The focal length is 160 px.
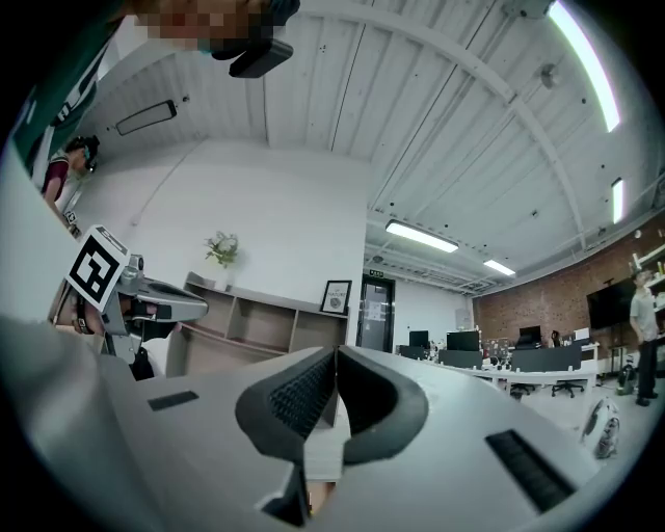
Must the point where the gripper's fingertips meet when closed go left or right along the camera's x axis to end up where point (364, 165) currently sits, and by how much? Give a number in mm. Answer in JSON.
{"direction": "right", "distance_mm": 368}

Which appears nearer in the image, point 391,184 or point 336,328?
point 336,328

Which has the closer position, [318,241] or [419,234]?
[318,241]

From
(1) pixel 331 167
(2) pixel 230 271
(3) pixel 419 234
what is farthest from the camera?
(3) pixel 419 234

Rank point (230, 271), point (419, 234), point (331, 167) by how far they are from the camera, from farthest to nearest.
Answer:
point (419, 234) > point (331, 167) > point (230, 271)

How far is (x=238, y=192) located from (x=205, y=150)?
91.7 cm

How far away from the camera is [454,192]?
171.1 centimetres

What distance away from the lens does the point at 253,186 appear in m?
1.188

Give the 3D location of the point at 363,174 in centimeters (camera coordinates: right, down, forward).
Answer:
(32.9, -98.1, 151.7)

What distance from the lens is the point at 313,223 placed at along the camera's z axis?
116.9 cm

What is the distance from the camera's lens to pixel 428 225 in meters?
2.417

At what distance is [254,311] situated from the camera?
91.4 centimetres

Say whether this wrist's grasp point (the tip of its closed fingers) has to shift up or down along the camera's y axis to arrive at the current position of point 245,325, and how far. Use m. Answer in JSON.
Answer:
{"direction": "down", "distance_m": 0.320}

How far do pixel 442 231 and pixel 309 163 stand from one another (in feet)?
8.073

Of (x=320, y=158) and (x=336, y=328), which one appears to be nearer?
(x=336, y=328)

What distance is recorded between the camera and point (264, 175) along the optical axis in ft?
4.126

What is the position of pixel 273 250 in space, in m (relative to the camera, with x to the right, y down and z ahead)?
(-0.405, -0.106, 1.049)

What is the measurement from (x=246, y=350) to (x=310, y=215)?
3.450ft

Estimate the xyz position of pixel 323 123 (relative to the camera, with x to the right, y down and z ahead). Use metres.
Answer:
(-0.087, -1.471, 1.286)

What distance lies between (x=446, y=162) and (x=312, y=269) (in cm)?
192.8

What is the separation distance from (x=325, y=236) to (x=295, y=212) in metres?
0.310

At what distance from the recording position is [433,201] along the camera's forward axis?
1943mm

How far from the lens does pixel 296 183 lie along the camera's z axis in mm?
1293

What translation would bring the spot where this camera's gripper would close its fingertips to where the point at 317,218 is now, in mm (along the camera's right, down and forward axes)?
(-108, -424, 1087)

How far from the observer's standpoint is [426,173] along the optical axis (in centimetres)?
159.5

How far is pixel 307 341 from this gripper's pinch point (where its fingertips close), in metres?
0.967

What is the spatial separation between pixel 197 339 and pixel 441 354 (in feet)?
11.327
